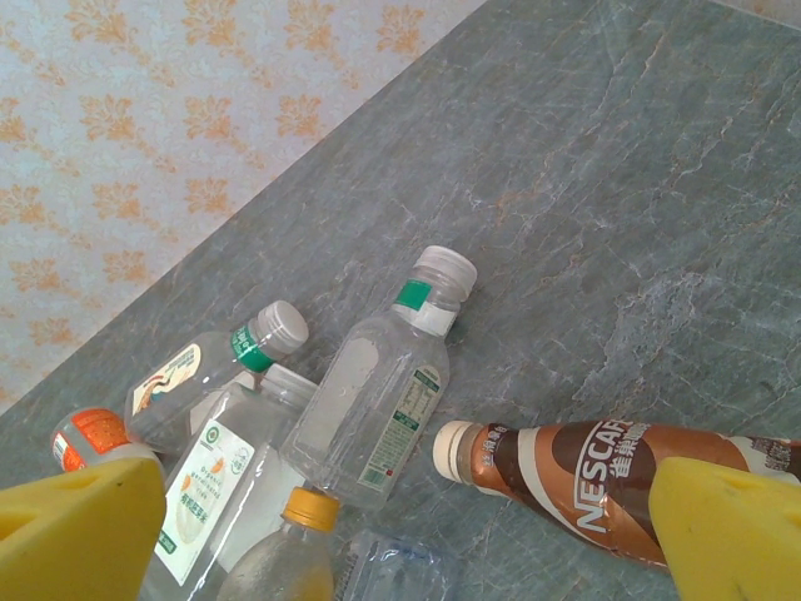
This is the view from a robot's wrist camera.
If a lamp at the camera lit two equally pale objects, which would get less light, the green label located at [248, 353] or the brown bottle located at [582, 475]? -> The green label
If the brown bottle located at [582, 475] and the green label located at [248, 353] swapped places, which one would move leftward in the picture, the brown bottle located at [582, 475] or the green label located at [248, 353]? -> The brown bottle
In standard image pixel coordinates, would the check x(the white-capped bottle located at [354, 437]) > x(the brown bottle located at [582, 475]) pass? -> No
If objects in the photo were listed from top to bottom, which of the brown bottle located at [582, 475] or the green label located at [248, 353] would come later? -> The brown bottle
